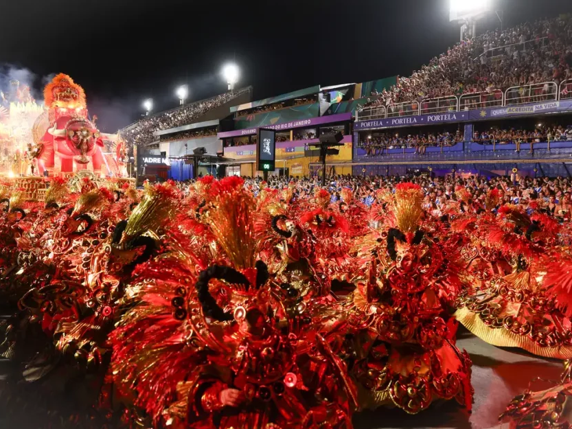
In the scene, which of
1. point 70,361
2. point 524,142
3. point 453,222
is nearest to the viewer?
point 70,361

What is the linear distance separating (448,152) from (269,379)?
14338 mm

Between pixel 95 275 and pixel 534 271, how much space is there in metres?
3.52

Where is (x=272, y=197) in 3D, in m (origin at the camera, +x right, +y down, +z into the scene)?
(-0.21, -0.28, 6.65)

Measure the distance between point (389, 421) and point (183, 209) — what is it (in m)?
2.39

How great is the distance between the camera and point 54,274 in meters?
3.15

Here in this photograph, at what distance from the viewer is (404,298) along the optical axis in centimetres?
238

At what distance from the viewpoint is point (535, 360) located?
3.26 m

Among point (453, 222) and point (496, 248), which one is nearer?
point (496, 248)

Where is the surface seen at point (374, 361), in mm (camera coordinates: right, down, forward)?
(531, 881, 2461)

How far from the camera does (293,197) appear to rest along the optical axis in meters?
8.49

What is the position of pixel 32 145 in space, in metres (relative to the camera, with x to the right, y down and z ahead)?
(-7.78, -2.11, 12.61)

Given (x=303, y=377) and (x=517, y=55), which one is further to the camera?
(x=517, y=55)

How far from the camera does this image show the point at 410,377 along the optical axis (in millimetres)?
2397

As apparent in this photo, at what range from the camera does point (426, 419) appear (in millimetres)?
2404

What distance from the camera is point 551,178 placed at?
11278 mm

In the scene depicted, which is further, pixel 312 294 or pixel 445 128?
pixel 445 128

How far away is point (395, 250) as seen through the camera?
7.94 feet

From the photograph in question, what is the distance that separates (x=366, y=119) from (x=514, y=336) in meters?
15.3

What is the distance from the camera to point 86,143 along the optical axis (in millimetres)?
13149

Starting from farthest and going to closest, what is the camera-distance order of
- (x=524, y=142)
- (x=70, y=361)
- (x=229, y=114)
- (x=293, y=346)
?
(x=229, y=114)
(x=524, y=142)
(x=70, y=361)
(x=293, y=346)

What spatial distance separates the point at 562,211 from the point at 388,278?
6281mm

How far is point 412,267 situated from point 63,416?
7.11 feet
